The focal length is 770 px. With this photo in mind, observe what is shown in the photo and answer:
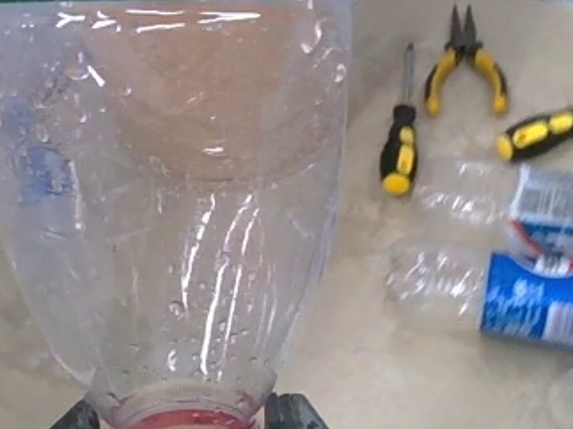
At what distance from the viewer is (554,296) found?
49.2cm

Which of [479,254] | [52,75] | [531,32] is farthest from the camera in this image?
[531,32]

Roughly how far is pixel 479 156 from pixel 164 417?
57.2 cm

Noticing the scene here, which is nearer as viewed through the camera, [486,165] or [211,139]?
[211,139]

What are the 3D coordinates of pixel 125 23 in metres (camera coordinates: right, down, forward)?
(-0.022, -0.026, 0.104)

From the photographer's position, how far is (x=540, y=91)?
69.9cm

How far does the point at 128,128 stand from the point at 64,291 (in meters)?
0.029

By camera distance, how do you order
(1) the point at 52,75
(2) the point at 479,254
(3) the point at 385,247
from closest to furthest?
(1) the point at 52,75, (2) the point at 479,254, (3) the point at 385,247

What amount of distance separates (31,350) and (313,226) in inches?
20.37

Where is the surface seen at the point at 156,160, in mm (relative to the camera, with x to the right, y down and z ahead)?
(-19, -8, 109)

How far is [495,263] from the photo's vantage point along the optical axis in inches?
20.14

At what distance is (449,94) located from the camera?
711 millimetres

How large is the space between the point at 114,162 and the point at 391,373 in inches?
17.63

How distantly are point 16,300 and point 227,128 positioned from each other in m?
0.561

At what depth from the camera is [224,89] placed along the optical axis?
0.355 feet

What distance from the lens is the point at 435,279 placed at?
1.728ft

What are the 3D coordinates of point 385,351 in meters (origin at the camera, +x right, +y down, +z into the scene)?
(0.069, 0.098, 0.541)

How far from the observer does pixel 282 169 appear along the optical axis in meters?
0.114

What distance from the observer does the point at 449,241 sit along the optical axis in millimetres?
589

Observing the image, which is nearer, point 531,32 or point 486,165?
point 486,165

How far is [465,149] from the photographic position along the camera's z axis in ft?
2.175
